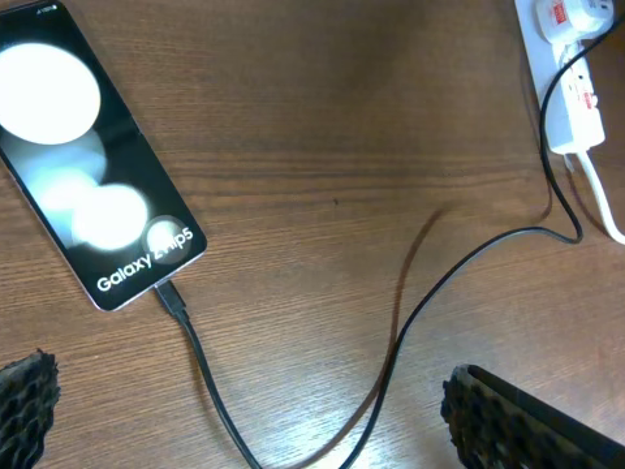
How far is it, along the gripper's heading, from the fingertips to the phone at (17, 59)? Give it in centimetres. Still 17 centimetres.
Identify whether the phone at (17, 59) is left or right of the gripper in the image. Hmm, left.
